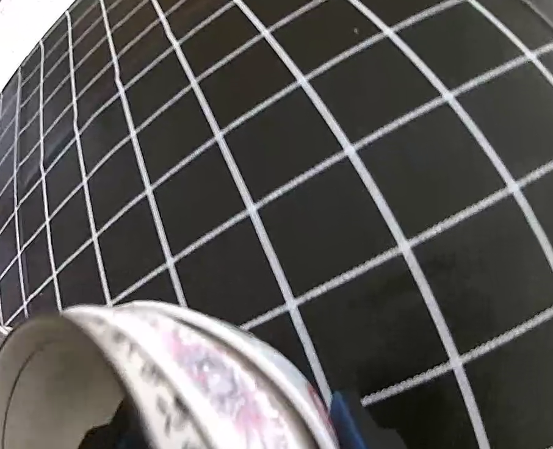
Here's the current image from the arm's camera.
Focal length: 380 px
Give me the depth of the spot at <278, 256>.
The depth is 16.3 cm.
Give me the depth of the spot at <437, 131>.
The depth is 14.7 cm.
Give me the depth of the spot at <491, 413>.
The depth is 10.8 cm.
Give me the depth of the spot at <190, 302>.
The depth is 17.7 cm.
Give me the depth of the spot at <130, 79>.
The depth is 25.1 cm.
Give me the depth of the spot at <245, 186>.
The depth is 18.1 cm.
